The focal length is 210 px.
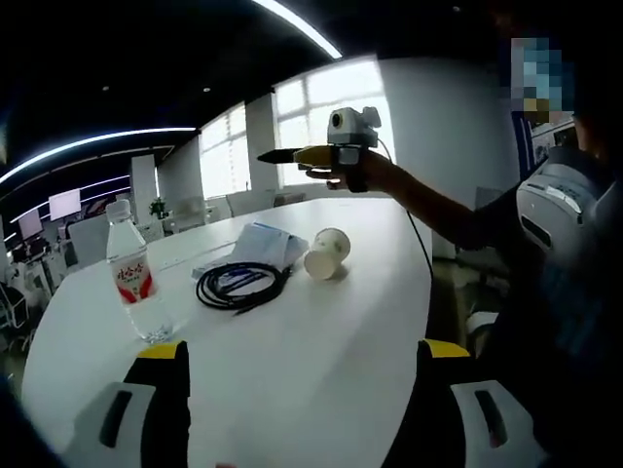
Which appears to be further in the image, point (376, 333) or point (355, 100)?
point (355, 100)

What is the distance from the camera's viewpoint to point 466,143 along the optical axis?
4.835 feet

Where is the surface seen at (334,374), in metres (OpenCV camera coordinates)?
(0.022, 0.117, 0.157)

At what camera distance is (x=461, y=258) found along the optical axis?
1225mm

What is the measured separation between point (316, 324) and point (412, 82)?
2.596m

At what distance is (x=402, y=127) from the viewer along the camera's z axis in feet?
6.020

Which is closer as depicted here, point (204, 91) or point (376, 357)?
point (376, 357)

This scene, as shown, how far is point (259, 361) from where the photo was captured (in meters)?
0.177

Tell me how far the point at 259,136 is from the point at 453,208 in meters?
3.762

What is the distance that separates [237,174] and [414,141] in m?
3.569

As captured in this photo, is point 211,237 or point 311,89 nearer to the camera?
point 211,237

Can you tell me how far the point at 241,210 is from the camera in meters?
2.039

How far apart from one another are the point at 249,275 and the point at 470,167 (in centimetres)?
229.7

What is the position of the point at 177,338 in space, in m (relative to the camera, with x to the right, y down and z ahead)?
(-0.167, 0.119, 0.201)

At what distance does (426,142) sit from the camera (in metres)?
1.737

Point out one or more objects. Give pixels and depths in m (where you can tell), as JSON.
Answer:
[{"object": "white table", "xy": [322, 342], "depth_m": 0.200}, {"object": "blue-white packet", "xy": [259, 244], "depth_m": 0.427}, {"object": "black cable coil", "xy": [241, 285]}, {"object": "white paper cup", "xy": [328, 253], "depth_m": 0.327}, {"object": "clear water bottle", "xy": [132, 277]}]

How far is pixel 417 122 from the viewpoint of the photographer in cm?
171.3

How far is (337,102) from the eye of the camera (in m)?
2.335
